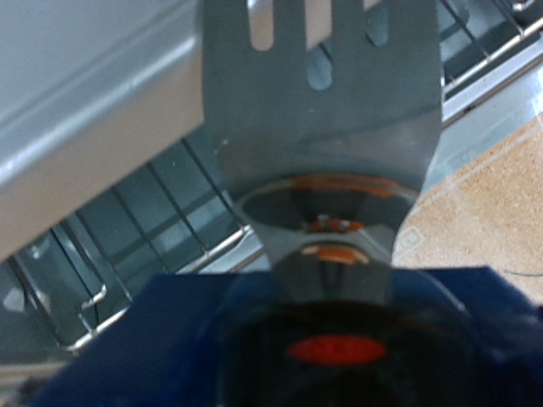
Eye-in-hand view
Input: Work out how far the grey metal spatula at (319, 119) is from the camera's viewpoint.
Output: about 0.105 m
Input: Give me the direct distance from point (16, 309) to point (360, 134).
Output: about 0.169 m
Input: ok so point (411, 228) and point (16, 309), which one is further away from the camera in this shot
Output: point (411, 228)
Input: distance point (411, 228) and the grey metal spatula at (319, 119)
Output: about 0.255 m
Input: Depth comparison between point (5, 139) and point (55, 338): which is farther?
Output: point (55, 338)
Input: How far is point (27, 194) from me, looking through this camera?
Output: about 0.118 m
